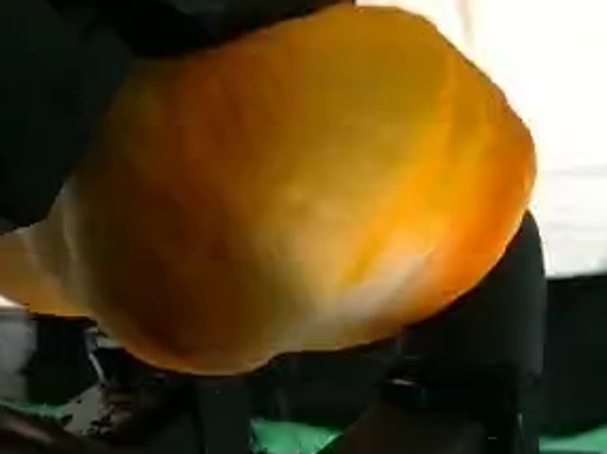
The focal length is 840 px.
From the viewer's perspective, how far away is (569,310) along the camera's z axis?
0.933m

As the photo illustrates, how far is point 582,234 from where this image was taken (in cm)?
41.8

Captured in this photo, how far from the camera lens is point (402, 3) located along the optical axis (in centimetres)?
21.3

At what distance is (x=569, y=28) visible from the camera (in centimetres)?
22.2

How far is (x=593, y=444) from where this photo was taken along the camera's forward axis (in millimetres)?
905

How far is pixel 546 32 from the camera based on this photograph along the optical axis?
0.225 meters

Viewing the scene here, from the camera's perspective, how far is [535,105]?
0.270 metres

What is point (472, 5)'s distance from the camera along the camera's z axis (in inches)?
8.38
